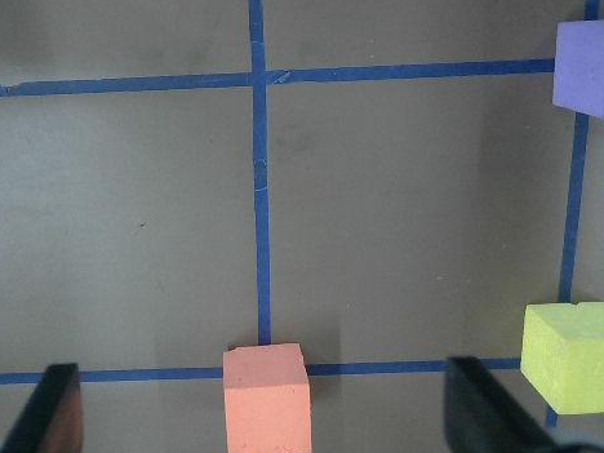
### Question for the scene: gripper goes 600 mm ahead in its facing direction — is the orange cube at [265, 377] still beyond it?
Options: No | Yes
No

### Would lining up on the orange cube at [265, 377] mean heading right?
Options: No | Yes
Yes

